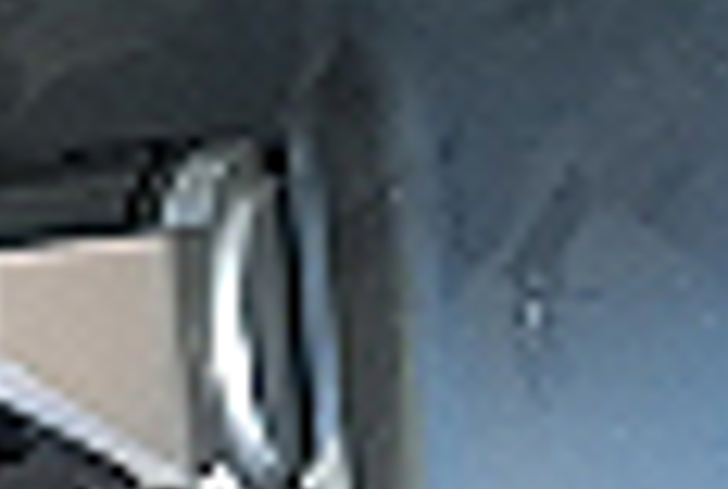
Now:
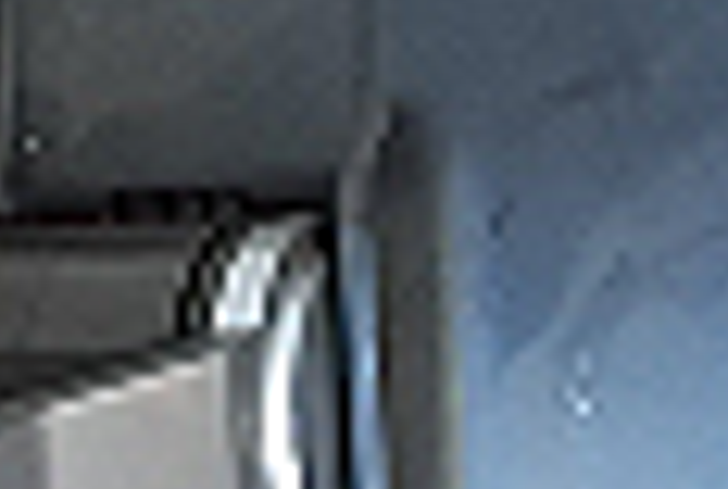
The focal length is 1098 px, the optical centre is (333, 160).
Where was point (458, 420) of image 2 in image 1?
[411, 342]
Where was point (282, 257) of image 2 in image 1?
[232, 163]
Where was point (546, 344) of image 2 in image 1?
[498, 262]
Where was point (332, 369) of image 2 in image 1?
[283, 284]
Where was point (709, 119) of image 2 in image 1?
[647, 30]
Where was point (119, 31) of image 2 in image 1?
out of view
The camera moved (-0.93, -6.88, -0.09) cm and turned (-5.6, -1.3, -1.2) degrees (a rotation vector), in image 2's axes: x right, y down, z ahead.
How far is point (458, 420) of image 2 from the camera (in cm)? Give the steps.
In image 1: (411, 342)
Lens distortion: small
Without the rotation = (411, 342) rotated by (5.6, 1.3, 1.2) degrees = (432, 235)
Parallax in y = 235 - 420 = -185 px
Pixels from centre = 235 - 160 = 75 px
Depth = (focal length * move down - pixels from centre * move ahead) / parallax = (1098 * (-6.88) - 75 * (-0.09)) / (-185) = (-7554.24 - (-6.75)) / (-185) = -7547.49 / (-185) = 40.8 cm
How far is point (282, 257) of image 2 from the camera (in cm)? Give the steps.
In image 1: (232, 163)
Lens distortion: small
Without the rotation = (232, 163) rotated by (5.6, 1.3, 1.2) degrees = (258, 54)
Parallax in y = 54 - 257 = -203 px
Pixels from centre = 54 - 160 = -106 px
Depth = (focal length * move down - pixels from centre * move ahead) / parallax = (1098 * (-6.88) - (-106) * (-0.09)) / (-203) = (-7554.24 - 9.54) / (-203) = -7563.78 / (-203) = 37.3 cm
